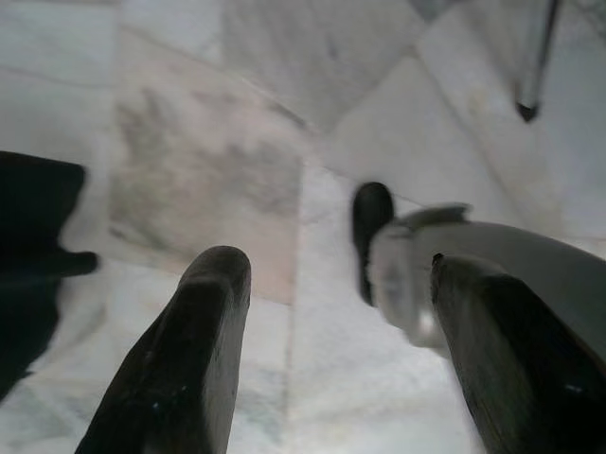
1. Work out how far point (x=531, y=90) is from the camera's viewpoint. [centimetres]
Depth: 54.0 centimetres.
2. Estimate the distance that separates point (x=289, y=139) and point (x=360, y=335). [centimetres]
Estimated: 33.6 centimetres.
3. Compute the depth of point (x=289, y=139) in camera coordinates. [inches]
Around 23.8 inches.
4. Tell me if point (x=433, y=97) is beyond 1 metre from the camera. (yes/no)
no
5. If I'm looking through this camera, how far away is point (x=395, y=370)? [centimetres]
I'd say 62.9 centimetres.
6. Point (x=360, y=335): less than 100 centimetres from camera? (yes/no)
yes
